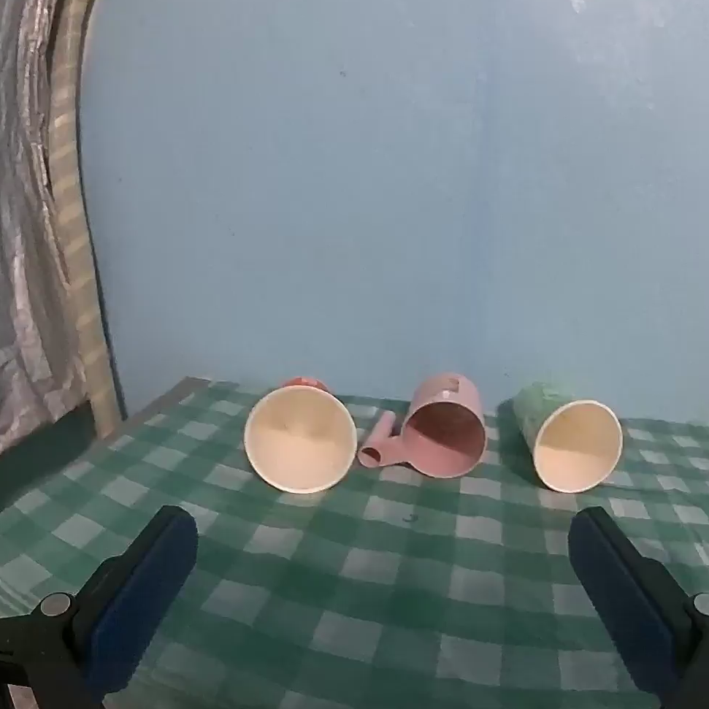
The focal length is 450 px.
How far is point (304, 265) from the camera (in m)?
0.508
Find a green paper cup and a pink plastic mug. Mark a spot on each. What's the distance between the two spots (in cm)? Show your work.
Green paper cup: pixel (575, 437), depth: about 41.2 cm
Pink plastic mug: pixel (442, 440), depth: about 41.5 cm
Offset in the image plane: about 13.5 cm
Depth offset = 41.5 - 41.2 = 0.3 cm
Straight-line distance = sqrt(offset in the image plane^2 + depth offset^2) = sqrt(13.5^2 + 0.3^2) = 13.5 cm
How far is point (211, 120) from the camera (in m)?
0.457
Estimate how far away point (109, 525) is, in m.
0.276
